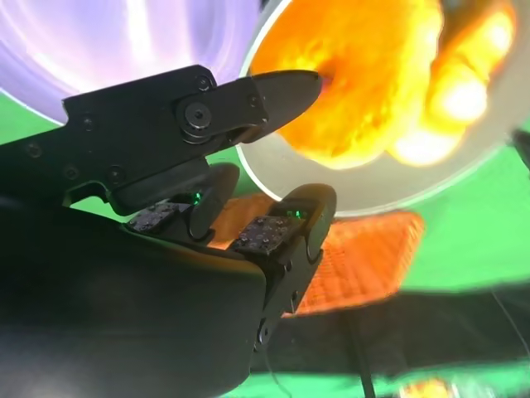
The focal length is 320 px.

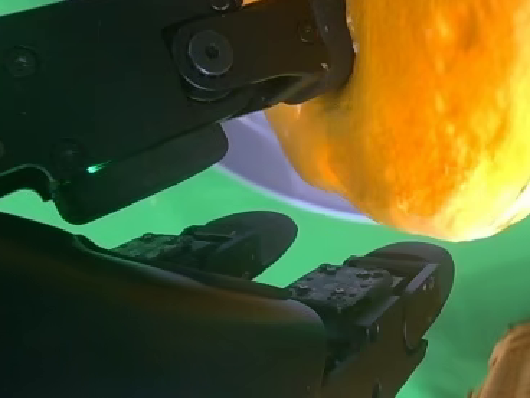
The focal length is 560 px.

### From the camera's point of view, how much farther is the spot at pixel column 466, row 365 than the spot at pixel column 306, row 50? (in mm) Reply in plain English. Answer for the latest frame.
Depth-wise, the spot at pixel column 466, row 365 exceeds the spot at pixel column 306, row 50 by 227 mm.

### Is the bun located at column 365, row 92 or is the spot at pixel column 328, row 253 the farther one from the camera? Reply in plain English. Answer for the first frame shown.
Between the bun located at column 365, row 92 and the spot at pixel column 328, row 253, the greater distance from the camera belongs to the spot at pixel column 328, row 253.

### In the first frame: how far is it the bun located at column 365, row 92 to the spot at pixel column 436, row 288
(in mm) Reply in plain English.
The 3D distance between the bun located at column 365, row 92 and the spot at pixel column 436, row 288 comes to 585 mm.

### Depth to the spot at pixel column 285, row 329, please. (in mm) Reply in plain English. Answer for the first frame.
The spot at pixel column 285, row 329 appears at a camera distance of 855 mm.

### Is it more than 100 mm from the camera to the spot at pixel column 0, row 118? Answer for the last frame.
nope

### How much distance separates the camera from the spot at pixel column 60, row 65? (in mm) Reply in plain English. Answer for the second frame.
The camera is separated from the spot at pixel column 60, row 65 by 72 mm.

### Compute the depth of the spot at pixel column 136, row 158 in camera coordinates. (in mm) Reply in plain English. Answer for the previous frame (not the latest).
The z-distance from the camera to the spot at pixel column 136, row 158 is 71 mm.

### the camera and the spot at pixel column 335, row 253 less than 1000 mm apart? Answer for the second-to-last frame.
yep

